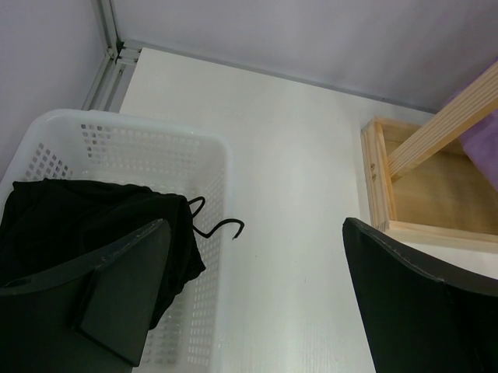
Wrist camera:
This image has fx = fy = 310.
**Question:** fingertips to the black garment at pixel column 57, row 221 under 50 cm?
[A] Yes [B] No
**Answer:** [A] Yes

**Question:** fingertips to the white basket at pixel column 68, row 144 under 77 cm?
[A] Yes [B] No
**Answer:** [A] Yes

